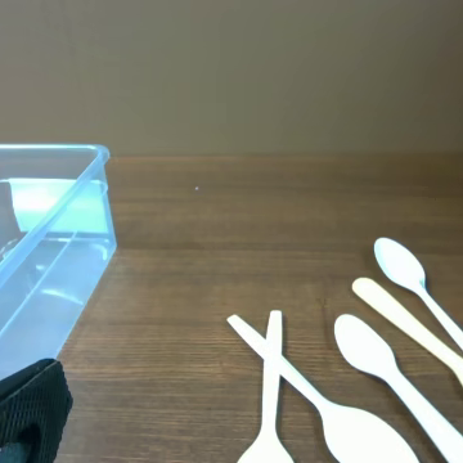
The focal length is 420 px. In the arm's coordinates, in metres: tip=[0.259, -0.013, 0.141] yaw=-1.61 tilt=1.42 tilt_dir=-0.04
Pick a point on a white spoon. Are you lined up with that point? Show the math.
White spoon: at (363, 439)
Spot straight below the gripper: below the image
Gap right in the image ≈ 0.055 m
Gap up in the image ≈ 0.074 m
Image right, in the arm's axes = (cos(yaw), sin(yaw)) = (cos(-1.61), sin(-1.61)) = (-0.039, -0.999)
Image up, in the arm's axes = (-sin(yaw), cos(yaw)) = (0.999, -0.039)
Move = gap right × image right + gap up × image up = 0.055 × (-0.039, -0.999) + 0.074 × (0.999, -0.039) = (0.072, -0.058) m
Goal = tip + move = (0.259, -0.013) + (0.072, -0.058) = (0.331, -0.071) m
Distance to move = √(0.072² + (-0.058)²) = 0.092 m
Lined up (within 0.02 m)? 0.092 ≥ 0.02, so no
